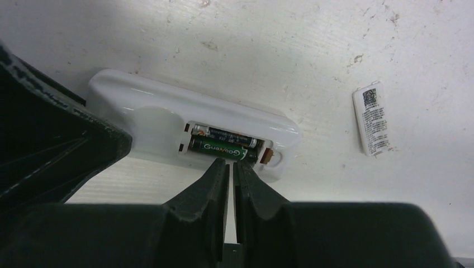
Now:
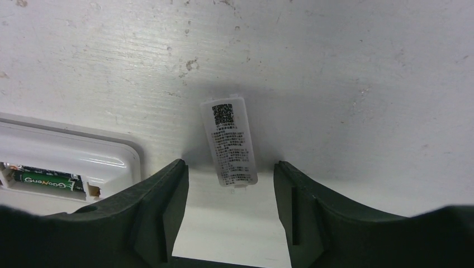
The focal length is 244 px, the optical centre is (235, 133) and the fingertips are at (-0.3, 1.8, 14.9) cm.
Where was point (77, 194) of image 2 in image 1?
[246, 161]
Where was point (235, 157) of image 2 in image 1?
[376, 129]
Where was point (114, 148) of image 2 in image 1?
[286, 119]
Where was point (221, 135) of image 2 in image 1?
[367, 114]
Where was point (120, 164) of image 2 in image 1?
[296, 131]
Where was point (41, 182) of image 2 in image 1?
[218, 149]
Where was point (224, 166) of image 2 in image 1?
[370, 138]
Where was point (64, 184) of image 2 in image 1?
[238, 151]
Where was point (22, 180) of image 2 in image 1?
[201, 146]
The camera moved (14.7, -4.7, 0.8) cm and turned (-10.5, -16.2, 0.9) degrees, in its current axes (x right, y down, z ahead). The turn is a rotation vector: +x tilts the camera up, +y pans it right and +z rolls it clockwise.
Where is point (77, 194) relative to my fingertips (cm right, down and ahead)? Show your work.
Same point in image 1: (246, 161)
Lens distortion: small
Without the rotation = (246, 161) rotated by (10.5, 16.2, -0.9) degrees = (318, 115)
Disparity in x = 318 - 77 = 241 px
Pixels from centre = 318 - 235 = 83 px
Depth = (focal length * move right - pixels from centre * move ahead) / disparity = (244 * 14.7 - 83 * 0.8) / 241 = (3586.8 - 66.4) / 241 = 3520.4 / 241 = 14.6 cm
Right of the camera ~ -9.6 cm
Down from the camera ~ 3.7 cm
From the fingertips = (right, down, depth) - fingertips = (-9.6, 3.7, 14.6) - (-0.3, 1.8, 14.9) = (-9.3, 1.9, -0.3) cm
Between the fingers? no
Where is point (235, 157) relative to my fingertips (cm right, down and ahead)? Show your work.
Same point in image 1: (376, 129)
Lens distortion: small
Without the rotation = (376, 129) rotated by (10.5, 16.2, -0.9) degrees = (495, 73)
Disparity in x = 495 - 235 = 260 px
Pixels from centre = 495 - 235 = 260 px
Depth = (focal length * move right - pixels from centre * move ahead) / disparity = (244 * 14.7 - 260 * 0.8) / 260 = (3586.8 - 208) / 260 = 3378.8 / 260 = 13.0 cm
Right of the camera = (x - centre x) * depth / focal length = (235 - 235) * 13.0 / 244 = 0.0 cm
Down from the camera = (y - centre y) * depth / focal length = (157 - 133) * 13.0 / 244 = 1.3 cm
From the fingertips = (right, down, depth) - fingertips = (0.0, 1.3, 13.0) - (-0.3, 1.8, 14.9) = (0.3, -0.5, -1.9) cm
Between the fingers? no
